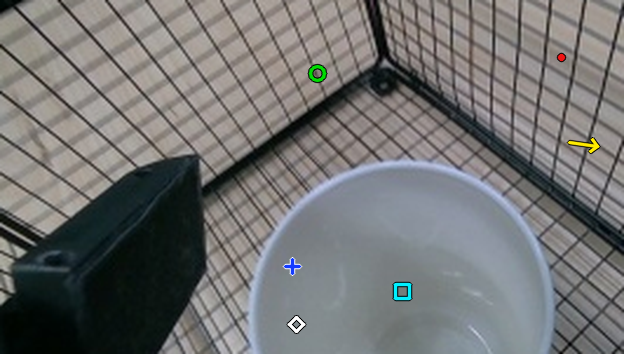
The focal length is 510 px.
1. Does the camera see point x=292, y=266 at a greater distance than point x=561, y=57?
Nope
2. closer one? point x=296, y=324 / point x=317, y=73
Point x=296, y=324, by the look of it.
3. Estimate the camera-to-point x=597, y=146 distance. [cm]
Close to 23.6 centimeters.
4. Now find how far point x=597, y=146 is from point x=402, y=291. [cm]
Around 12.7 centimeters, point to point.
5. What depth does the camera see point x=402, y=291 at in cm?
Depth: 19.6 centimeters.
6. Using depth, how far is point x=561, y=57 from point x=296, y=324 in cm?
Just about 22.0 centimeters.
